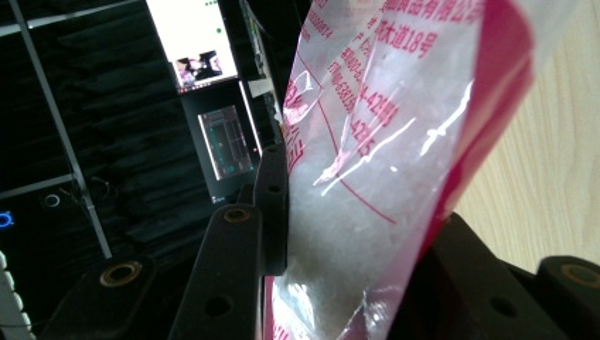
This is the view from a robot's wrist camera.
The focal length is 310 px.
[request] the camera and the lit screen @ (x=190, y=43) less than 0.9 metres apart? Format: JSON
[reply] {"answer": false}
[request] the camera and the point at (x=186, y=87) less than 3.6 metres apart? Format: JSON
[reply] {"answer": true}
[request] the camera and the point at (x=166, y=220) less than 1 metre apart? Format: JSON
[reply] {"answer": false}
[request] the camera and the point at (x=146, y=213) less than 5 metres apart? Format: JSON
[reply] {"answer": true}
